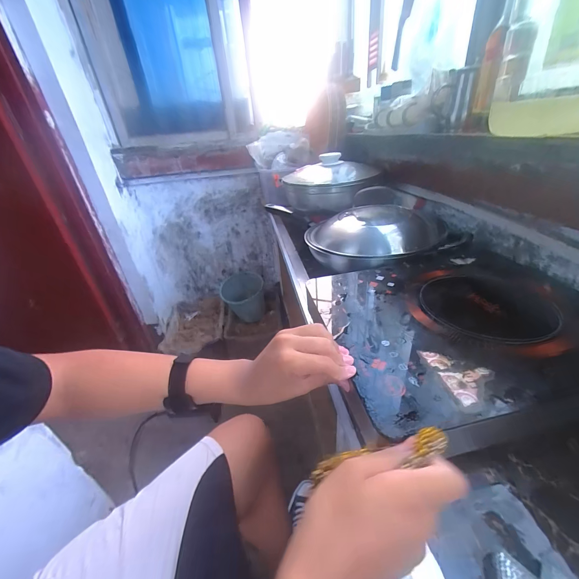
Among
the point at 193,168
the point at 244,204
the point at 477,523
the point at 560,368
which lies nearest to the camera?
the point at 477,523

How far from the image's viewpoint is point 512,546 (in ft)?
0.77

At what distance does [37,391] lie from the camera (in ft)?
0.96

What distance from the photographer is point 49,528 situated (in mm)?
629

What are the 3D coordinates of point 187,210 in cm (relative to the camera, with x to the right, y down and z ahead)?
(-58.4, -44.9, 156.4)

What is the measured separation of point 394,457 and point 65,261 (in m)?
1.58

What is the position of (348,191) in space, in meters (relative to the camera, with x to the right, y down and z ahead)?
(0.167, -0.277, 0.775)

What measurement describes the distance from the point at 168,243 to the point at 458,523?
1692mm

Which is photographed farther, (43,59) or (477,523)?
(43,59)

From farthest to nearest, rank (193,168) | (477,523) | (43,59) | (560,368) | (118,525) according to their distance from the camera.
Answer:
(193,168)
(43,59)
(118,525)
(560,368)
(477,523)

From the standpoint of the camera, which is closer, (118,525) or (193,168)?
(118,525)

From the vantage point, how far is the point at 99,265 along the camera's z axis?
4.390 feet

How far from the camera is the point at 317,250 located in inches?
25.40

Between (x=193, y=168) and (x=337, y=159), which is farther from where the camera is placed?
(x=193, y=168)

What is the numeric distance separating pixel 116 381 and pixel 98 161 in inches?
55.93

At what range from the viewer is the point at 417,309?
16.46 inches

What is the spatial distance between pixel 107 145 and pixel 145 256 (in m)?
0.57

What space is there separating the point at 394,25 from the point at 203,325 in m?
1.59

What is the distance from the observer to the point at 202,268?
169.6 cm

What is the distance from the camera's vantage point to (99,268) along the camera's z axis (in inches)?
52.86

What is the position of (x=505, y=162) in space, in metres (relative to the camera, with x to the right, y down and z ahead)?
(0.371, -0.219, 0.472)

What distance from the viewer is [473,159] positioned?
56.0cm

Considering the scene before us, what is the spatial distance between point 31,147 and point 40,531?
1.28 meters
